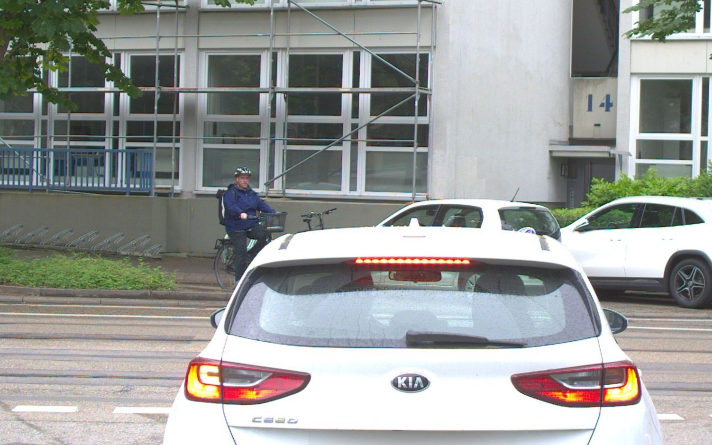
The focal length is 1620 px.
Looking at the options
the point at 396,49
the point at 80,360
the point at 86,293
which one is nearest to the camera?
the point at 80,360

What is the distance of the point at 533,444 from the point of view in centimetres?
525

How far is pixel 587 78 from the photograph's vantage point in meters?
38.1

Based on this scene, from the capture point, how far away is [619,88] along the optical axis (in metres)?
37.7

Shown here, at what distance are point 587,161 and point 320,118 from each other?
27.5 feet

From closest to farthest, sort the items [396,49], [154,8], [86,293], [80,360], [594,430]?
1. [594,430]
2. [80,360]
3. [86,293]
4. [154,8]
5. [396,49]

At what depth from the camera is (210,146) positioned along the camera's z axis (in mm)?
33336

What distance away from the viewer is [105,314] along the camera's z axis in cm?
1885

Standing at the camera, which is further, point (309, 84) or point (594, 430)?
point (309, 84)

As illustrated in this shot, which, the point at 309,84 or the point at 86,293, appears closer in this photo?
the point at 86,293

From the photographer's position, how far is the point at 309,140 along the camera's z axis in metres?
37.2

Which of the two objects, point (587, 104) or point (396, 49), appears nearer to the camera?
point (396, 49)

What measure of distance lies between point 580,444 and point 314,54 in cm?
2749

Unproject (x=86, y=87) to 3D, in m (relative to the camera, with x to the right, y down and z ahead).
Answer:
(-5.57, -2.77, 33.61)

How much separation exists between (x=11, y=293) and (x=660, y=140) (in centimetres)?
2048

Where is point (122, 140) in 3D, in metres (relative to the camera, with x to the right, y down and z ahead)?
(-4.92, -1.73, 34.29)

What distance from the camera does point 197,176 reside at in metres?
33.5

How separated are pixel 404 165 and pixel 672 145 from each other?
9.90 m

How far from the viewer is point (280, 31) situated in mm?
32610

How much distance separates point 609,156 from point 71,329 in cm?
2282

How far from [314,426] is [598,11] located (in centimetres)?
3609

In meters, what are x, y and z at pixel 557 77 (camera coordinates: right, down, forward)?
(4.51, -3.21, 36.29)

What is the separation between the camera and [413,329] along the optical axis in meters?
5.45
